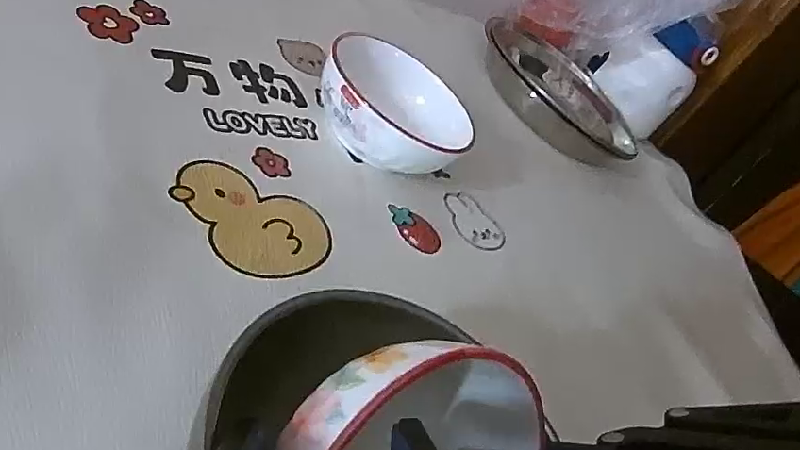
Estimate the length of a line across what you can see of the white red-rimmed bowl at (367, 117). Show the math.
Actual size ≈ 8.1 cm
Edges: (326, 62), (455, 159)
Apparent size = √((455 − 326)² + (159 − 62)²) = 161 px
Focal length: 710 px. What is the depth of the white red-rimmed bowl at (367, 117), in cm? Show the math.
Distance = focal length × actual size ÷ apparent size = 710 × 8.1 ÷ 161 = 35.7 cm
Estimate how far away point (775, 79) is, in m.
0.735
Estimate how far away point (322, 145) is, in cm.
35.8
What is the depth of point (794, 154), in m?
0.867
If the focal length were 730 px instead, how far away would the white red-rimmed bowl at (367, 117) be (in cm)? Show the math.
Distance = focal length × actual size ÷ apparent size = 730 × 8.1 ÷ 161 = 36.7 cm
